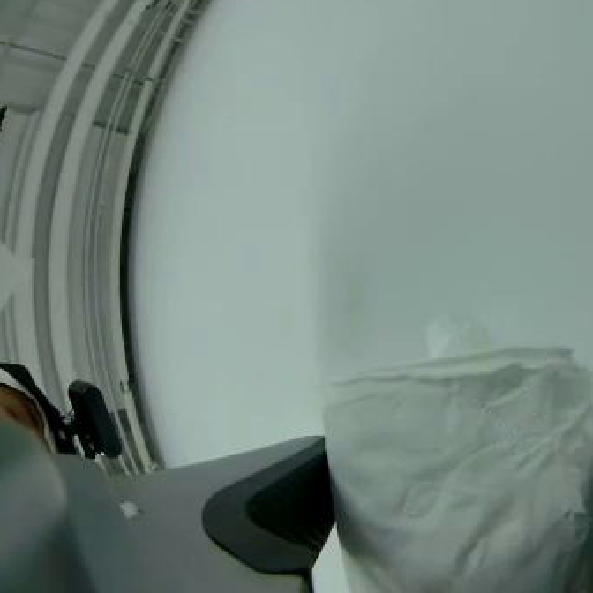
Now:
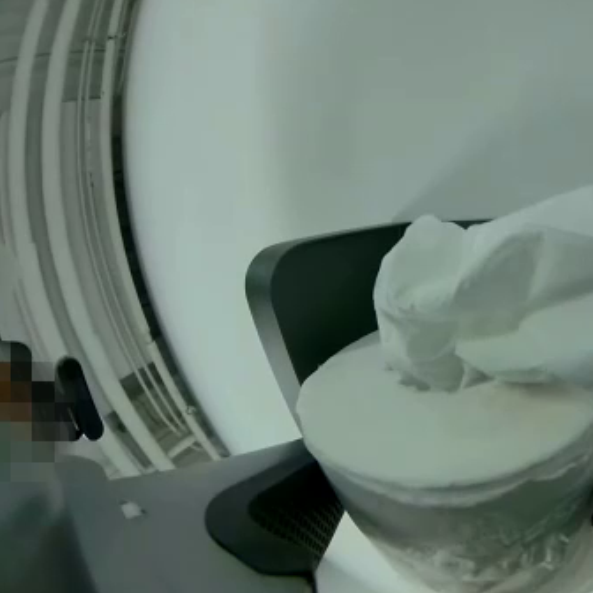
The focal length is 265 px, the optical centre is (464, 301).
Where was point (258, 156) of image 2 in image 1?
[327, 331]
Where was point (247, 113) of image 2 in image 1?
[320, 296]
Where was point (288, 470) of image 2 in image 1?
on the gripper
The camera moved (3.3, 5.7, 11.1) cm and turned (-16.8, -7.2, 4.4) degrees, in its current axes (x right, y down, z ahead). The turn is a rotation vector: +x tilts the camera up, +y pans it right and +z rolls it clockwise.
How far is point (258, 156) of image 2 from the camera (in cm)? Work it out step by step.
Same point in image 1: (327, 331)
Lens distortion: too large to triangulate
Depth by eye ~ 12.9 cm
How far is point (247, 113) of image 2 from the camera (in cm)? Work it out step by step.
Same point in image 1: (320, 296)
Lens distortion: too large to triangulate
Depth by eye ~ 12.1 cm
